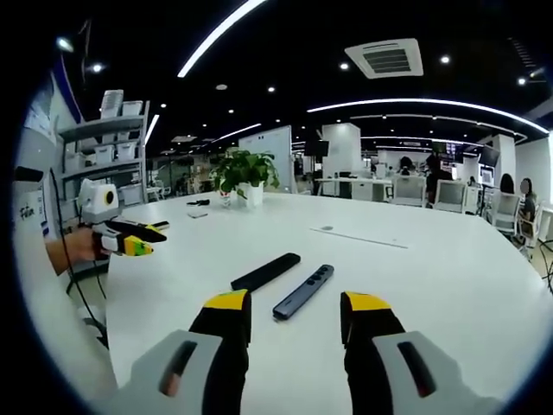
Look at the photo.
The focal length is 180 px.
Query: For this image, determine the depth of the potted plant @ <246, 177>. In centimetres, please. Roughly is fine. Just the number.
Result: 82
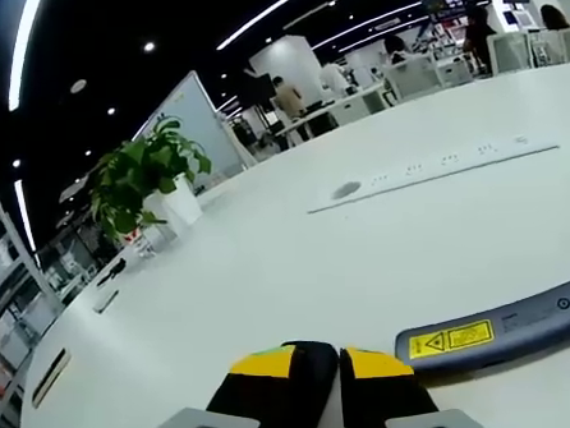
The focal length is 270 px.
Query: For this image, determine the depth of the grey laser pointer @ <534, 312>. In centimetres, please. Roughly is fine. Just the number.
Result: 6
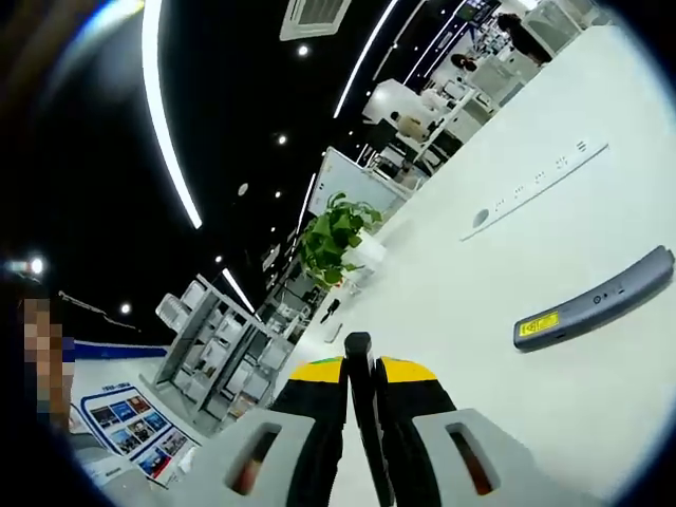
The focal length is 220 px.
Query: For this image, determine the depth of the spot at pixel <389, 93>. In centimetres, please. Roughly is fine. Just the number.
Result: 451
